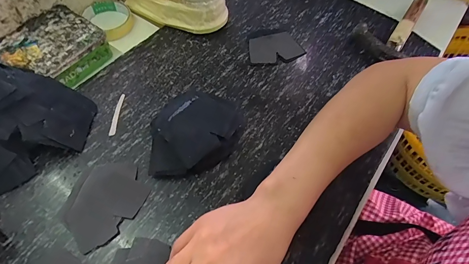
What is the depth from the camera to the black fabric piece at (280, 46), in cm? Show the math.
Edge pixels: (250, 61), (304, 50)
Real size across the view ≈ 9.1 cm
Apparent size = sqrt((304 - 250)^2 + (61 - 50)^2) = 55 px
Focal length ≈ 290 px
Depth = focal length * real size / apparent size = 290 * 9.1 / 55 = 48.0 cm
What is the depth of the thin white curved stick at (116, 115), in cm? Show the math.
Edge pixels: (122, 93), (111, 136)
Real size across the view ≈ 6.0 cm
Apparent size = sqrt((122 - 111)^2 + (136 - 93)^2) = 44 px
Depth = focal length * real size / apparent size = 290 * 6.0 / 44 = 39.5 cm
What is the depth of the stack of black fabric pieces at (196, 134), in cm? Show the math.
Edge pixels: (150, 128), (242, 128)
Real size across the view ≈ 11.6 cm
Apparent size = 242 - 150 = 92 px
Depth = focal length * real size / apparent size = 290 * 11.6 / 92 = 36.6 cm
